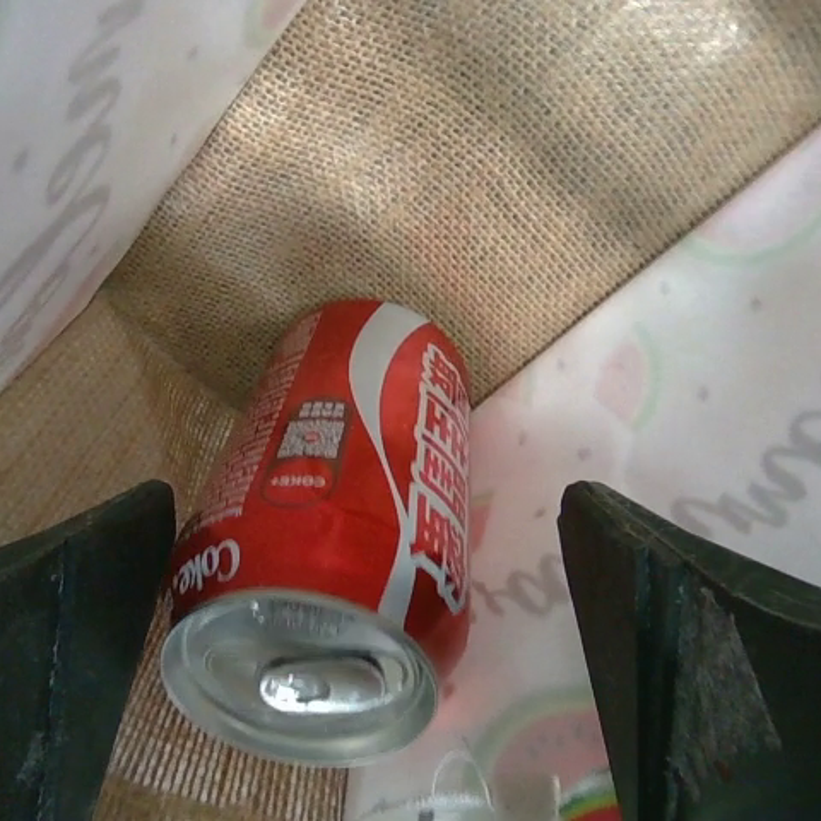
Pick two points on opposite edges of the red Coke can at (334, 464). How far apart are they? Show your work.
Real size ≈ 11.9 cm
Edges: (300, 764), (354, 300)
Size in the image = √((354 - 300)² + (764 - 300)²) = 467 px
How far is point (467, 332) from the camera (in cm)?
20.7
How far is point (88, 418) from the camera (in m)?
0.180
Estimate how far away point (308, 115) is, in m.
0.174
